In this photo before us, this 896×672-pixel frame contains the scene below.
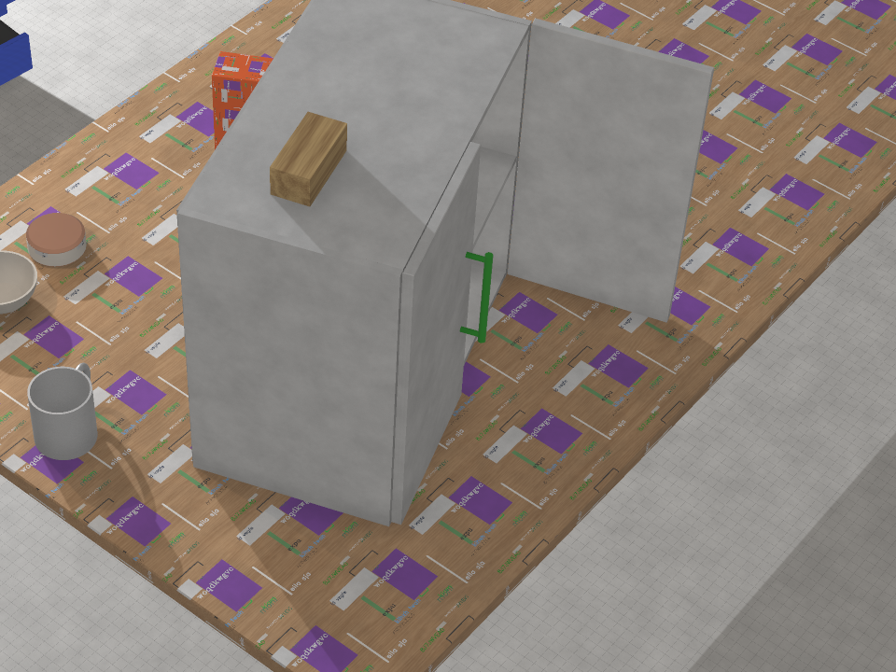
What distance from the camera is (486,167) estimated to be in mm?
2911

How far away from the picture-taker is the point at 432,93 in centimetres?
266.0

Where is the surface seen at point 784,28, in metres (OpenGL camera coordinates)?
(0.563, 0.515, -3.537)

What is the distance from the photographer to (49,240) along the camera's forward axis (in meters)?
3.063

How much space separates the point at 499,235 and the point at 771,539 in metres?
0.870

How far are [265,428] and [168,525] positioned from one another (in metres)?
0.188

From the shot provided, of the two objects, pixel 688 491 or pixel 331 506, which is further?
pixel 688 491

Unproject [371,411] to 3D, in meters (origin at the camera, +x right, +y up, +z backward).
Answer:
(-0.096, -0.093, -2.626)

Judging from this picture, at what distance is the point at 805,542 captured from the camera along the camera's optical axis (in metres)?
3.587

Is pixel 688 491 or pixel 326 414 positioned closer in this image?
pixel 326 414

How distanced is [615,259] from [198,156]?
27.20 inches

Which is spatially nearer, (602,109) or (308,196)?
(308,196)

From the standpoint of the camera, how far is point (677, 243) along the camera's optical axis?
2.939 meters

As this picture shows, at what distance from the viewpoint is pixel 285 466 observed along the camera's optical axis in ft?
9.066

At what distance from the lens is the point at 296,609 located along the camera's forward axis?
8.797 ft

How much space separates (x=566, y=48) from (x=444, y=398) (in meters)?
0.491

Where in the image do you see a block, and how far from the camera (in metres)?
(308,159), 2.501 metres

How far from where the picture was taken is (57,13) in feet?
14.625
